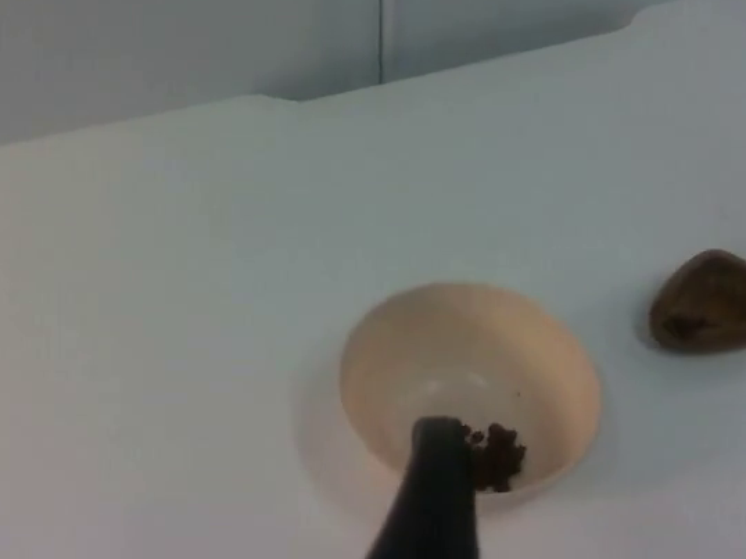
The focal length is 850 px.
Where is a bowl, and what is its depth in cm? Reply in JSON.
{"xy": [473, 354], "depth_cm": 53.7}
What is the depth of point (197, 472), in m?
0.504
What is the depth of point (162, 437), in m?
0.520
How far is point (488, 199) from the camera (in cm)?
67.7
